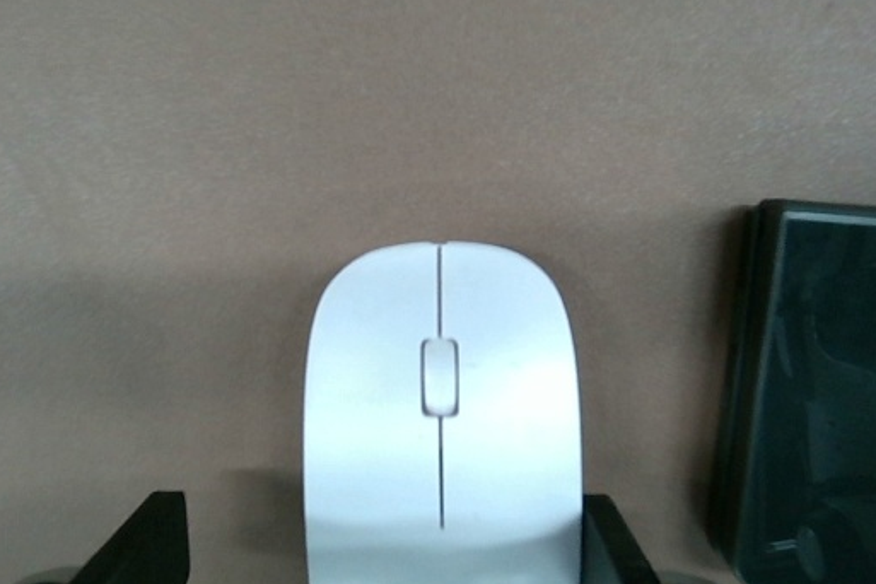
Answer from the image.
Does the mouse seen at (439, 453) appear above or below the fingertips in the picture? above
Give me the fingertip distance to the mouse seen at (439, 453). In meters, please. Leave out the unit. 0.048
